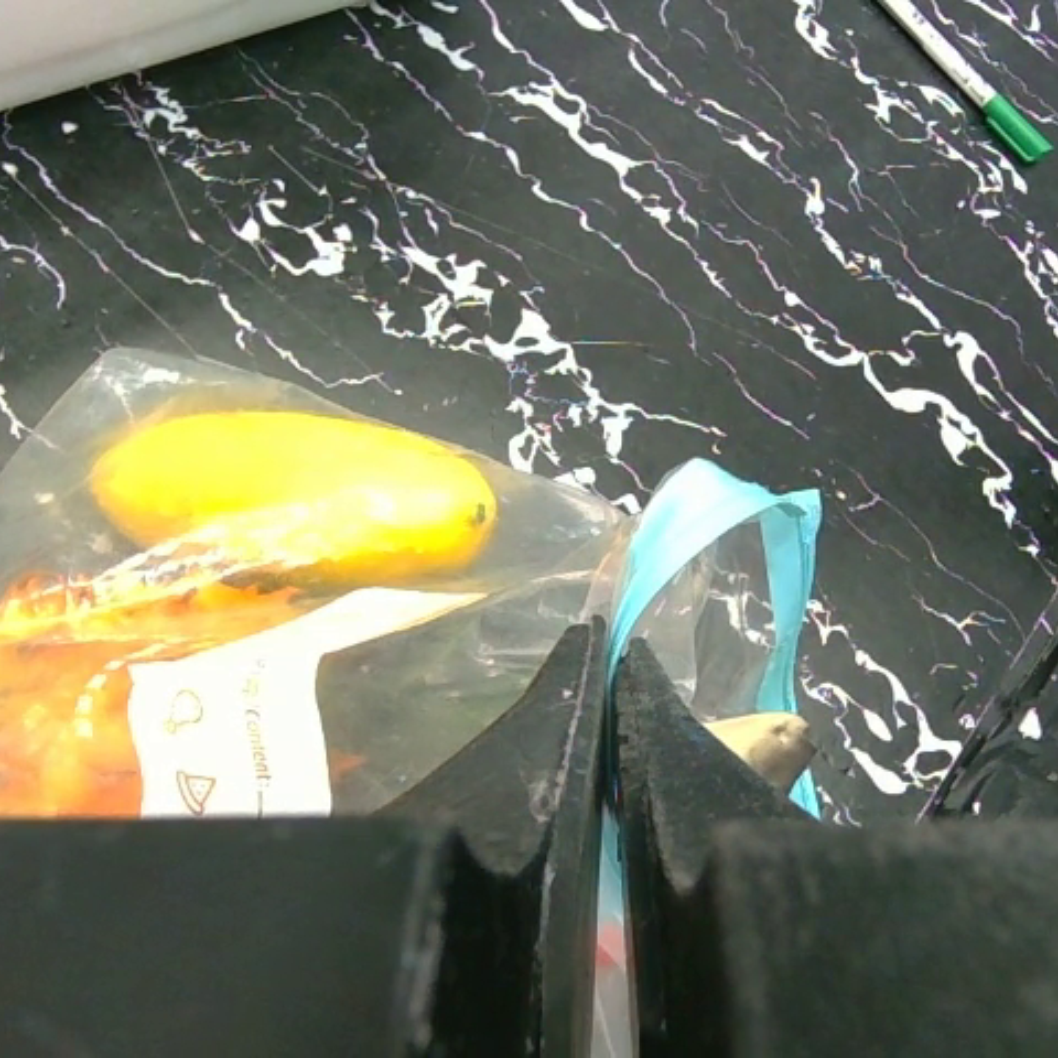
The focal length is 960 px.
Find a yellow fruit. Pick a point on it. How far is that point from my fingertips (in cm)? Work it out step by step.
Where the fingertips would meet: at (609, 658), depth ≈ 14.9 cm
Yellow fruit: at (338, 501), depth ≈ 27.6 cm
Forward = object depth - fingertip depth = 27.6 - 14.9 = 12.7 cm
Right of the fingertips ≈ -8.0 cm
Down from the fingertips ≈ -2.9 cm
Distance = √(forward² + right² + down²) = √(12.7² + (-8.0)² + (-2.9)²) = 15.3 cm
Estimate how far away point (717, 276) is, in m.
0.417
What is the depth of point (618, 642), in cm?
13.5
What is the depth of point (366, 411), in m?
0.350
